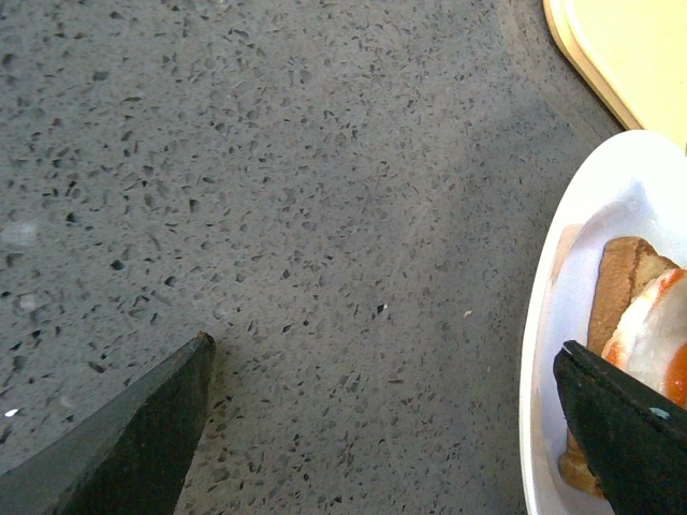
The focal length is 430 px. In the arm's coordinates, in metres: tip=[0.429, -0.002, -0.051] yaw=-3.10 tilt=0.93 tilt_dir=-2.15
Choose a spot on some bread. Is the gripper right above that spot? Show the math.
Bread: pixel (630, 263)
Where the gripper would land: (323, 350)
Offset right in the picture ≈ 0.146 m
Offset up in the picture ≈ 0.040 m
Picture right, in the arm's axes = (cos(yaw), sin(yaw)) = (cos(-3.10), sin(-3.10)) = (-0.999, -0.042)
Picture up, in the arm's axes = (-sin(yaw), cos(yaw)) = (0.042, -0.999)
Move = offset right × picture right + offset up × picture up = 0.146 × (-0.999, -0.042) + 0.040 × (0.042, -0.999) = (-0.144, -0.046) m
Goal = tip + move = (0.429, -0.002) + (-0.144, -0.046) = (0.285, -0.048) m
Length of the move = √((-0.144)² + (-0.046)²) = 0.151 m
Lined up (within 0.02 m)? 0.151 ≥ 0.02, so no
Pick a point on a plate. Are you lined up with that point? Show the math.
Plate: pixel (628, 190)
Where the gripper would land: (323, 350)
Offset right in the picture ≈ 0.130 m
Offset up in the picture ≈ 0.069 m
Picture right, in the arm's axes = (cos(yaw), sin(yaw)) = (cos(-3.10), sin(-3.10)) = (-0.999, -0.042)
Picture up, in the arm's axes = (-sin(yaw), cos(yaw)) = (0.042, -0.999)
Move = offset right × picture right + offset up × picture up = 0.130 × (-0.999, -0.042) + 0.069 × (0.042, -0.999) = (-0.127, -0.074) m
Goal = tip + move = (0.429, -0.002) + (-0.127, -0.074) = (0.302, -0.076) m
Length of the move = √((-0.127)² + (-0.074)²) = 0.147 m
Lined up (within 0.02 m)? 0.147 ≥ 0.02, so no
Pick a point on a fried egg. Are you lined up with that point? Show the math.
Fried egg: pixel (647, 346)
Where the gripper would land: (323, 350)
Offset right in the picture ≈ 0.138 m
Offset up in the picture ≈ 0.003 m
Picture right, in the arm's axes = (cos(yaw), sin(yaw)) = (cos(-3.10), sin(-3.10)) = (-0.999, -0.042)
Picture up, in the arm's axes = (-sin(yaw), cos(yaw)) = (0.042, -0.999)
Move = offset right × picture right + offset up × picture up = 0.138 × (-0.999, -0.042) + 0.003 × (0.042, -0.999) = (-0.138, -0.009) m
Goal = tip + move = (0.429, -0.002) + (-0.138, -0.009) = (0.291, -0.011) m
Length of the move = √((-0.138)² + (-0.009)²) = 0.138 m
Lined up (within 0.02 m)? 0.138 ≥ 0.02, so no
